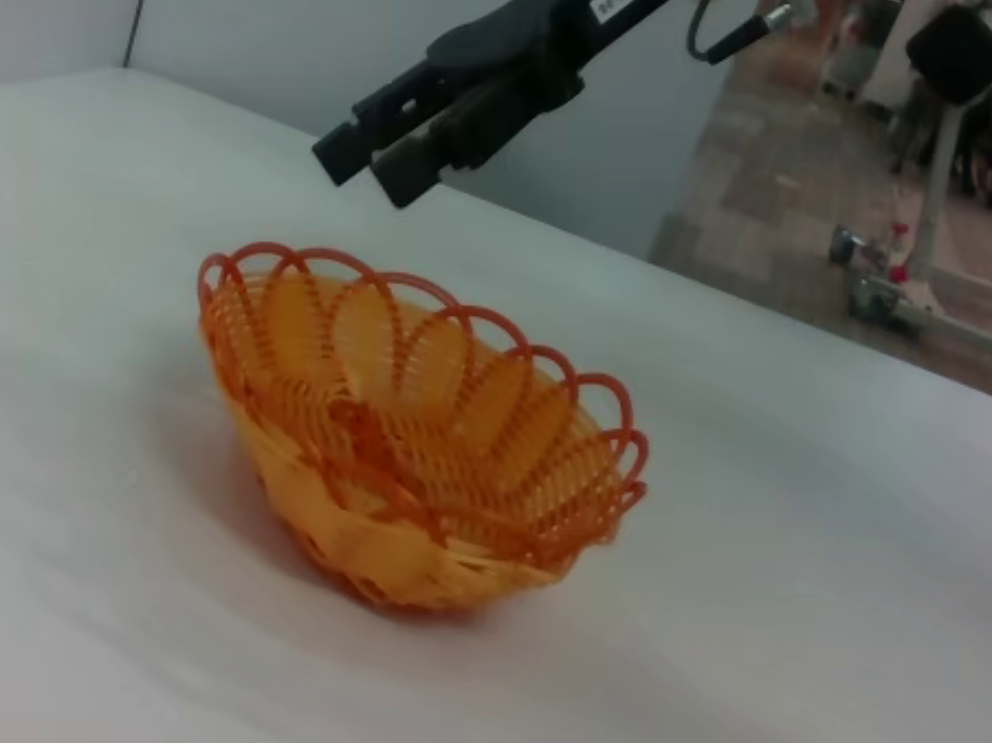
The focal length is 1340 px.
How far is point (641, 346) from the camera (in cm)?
64.8
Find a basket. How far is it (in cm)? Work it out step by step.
Position in the image: (381, 495)
Edge pixels: (201, 326), (588, 545)
Size in pixels = sqrt((588 - 201)^2 + (545 - 326)^2) = 445 px
Physical size ≈ 13.0 cm
Distance from the camera = focal length * physical size / size in pixels = 1340 * 13.0 / 445 = 39.1 cm
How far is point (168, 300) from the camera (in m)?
0.53
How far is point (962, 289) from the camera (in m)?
3.40
